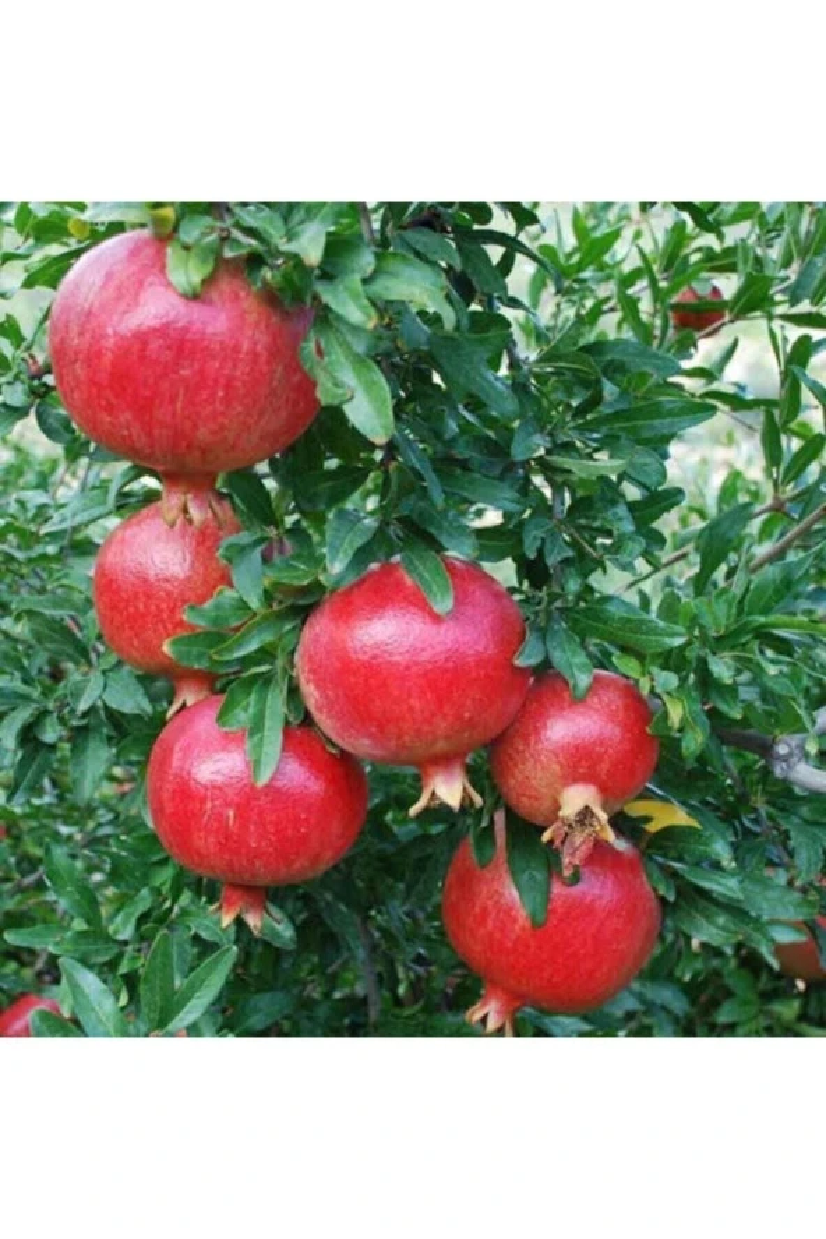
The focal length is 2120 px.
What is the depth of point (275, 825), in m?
0.79
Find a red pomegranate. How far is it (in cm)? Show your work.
Location: (177, 360)
Endpoints: (55, 299), (306, 427)
Apparent span = sqrt((306 - 55)**2 + (427 - 299)**2) = 282 px
Physical span ~ 9.4 cm
Distance from the camera = focal length * physical span / apparent span = 2120 * 9.4 / 282 = 70.7 cm
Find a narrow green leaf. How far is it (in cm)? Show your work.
Location: (529, 868)
Endpoints: (514, 814), (540, 928)
Apparent span = sqrt((540 - 514)**2 + (928 - 814)**2) = 117 px
Physical span ~ 4.6 cm
Distance from the camera = focal length * physical span / apparent span = 2120 * 4.6 / 117 = 83.4 cm
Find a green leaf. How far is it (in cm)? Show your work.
Location: (652, 419)
Endpoints: (582, 427), (716, 410)
Apparent span = sqrt((716 - 582)**2 + (427 - 410)**2) = 135 px
Physical span ~ 5.6 cm
Distance from the camera = focal length * physical span / apparent span = 2120 * 5.6 / 135 = 87.9 cm
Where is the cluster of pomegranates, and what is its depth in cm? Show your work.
Location: (346, 656)
Endpoints: (62, 288), (603, 996)
Apparent span = sqrt((603 - 62)**2 + (996 - 288)**2) = 891 px
Physical span ~ 32.8 cm
Distance from the camera = focal length * physical span / apparent span = 2120 * 32.8 / 891 = 78.0 cm
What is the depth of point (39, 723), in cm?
96.2
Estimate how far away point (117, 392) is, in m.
0.71
